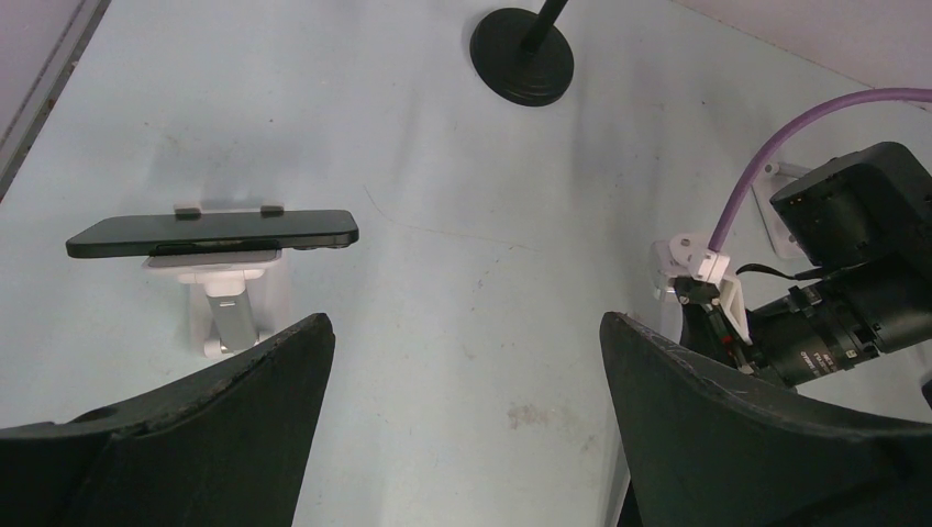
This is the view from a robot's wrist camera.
If an object at the centre and the dark phone were listed from right to left, would the dark phone be listed before or after the centre object?
after
Sorting detections by x descending, would the dark phone come after or before an object sitting exactly at the image centre?
after
